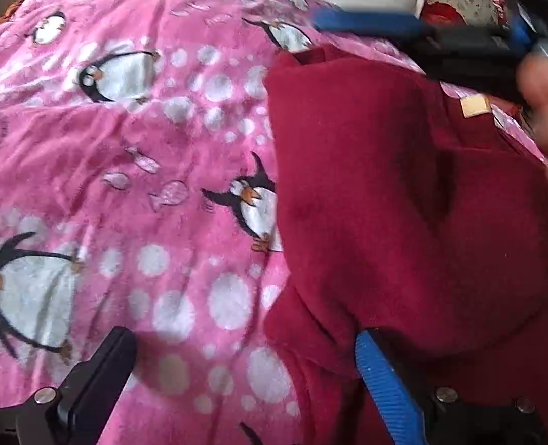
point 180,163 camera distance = 15 centimeters
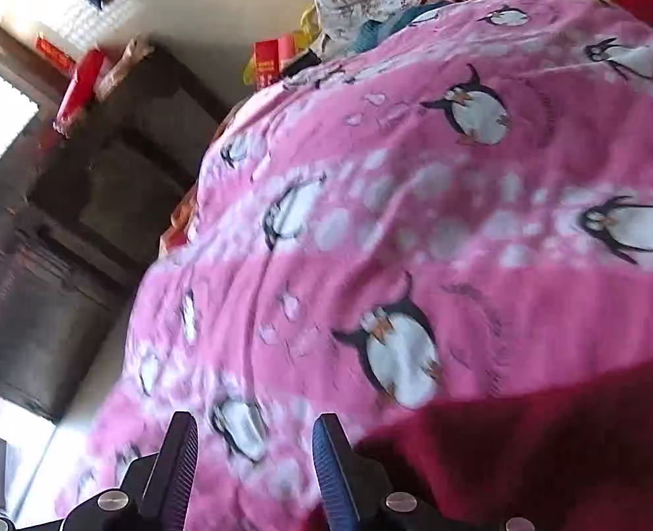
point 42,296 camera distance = 182 centimeters
